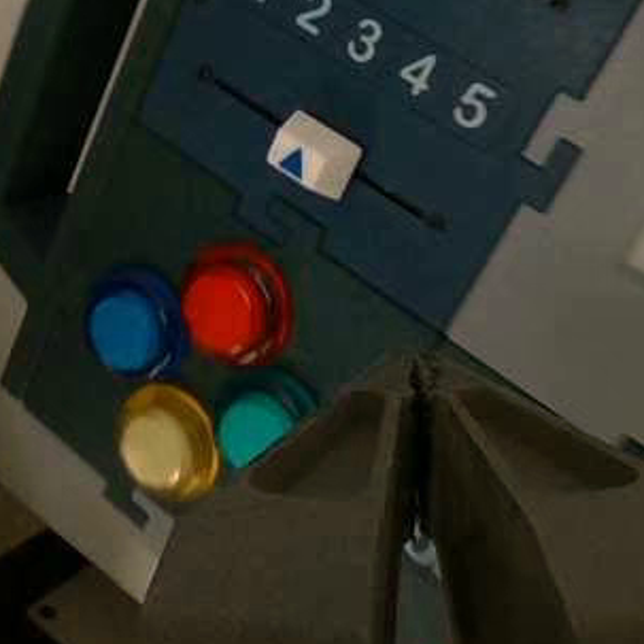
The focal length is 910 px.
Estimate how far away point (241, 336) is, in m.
0.225
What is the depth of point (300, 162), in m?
0.203
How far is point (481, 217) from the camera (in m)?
0.203
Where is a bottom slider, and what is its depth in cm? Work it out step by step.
Location: (313, 156)
Opposite edges: (275, 136), (353, 175)
Apparent span = √((353 - 275)² + (175 - 136)²) = 87 px
Real span ≈ 2.0 cm
Depth = focal length · real span / apparent span = 910 · 2.0 / 87 = 20.9 cm
